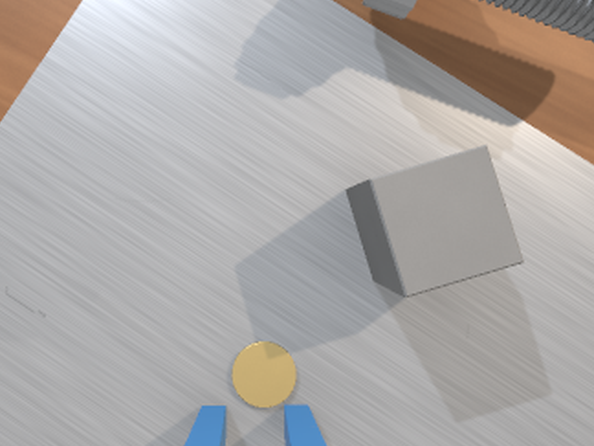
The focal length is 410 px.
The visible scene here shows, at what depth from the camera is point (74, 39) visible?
0.523ft

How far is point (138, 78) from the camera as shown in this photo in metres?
0.162

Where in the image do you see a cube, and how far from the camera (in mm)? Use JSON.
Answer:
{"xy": [435, 223], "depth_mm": 133}

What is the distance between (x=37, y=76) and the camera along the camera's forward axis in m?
0.158

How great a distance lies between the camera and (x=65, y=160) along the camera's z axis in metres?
0.159

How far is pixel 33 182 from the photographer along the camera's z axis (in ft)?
0.518

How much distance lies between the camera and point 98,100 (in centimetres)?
16.0

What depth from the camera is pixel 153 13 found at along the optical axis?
0.162 m

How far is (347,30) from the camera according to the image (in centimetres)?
17.0

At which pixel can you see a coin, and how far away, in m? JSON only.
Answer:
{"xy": [264, 375], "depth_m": 0.164}
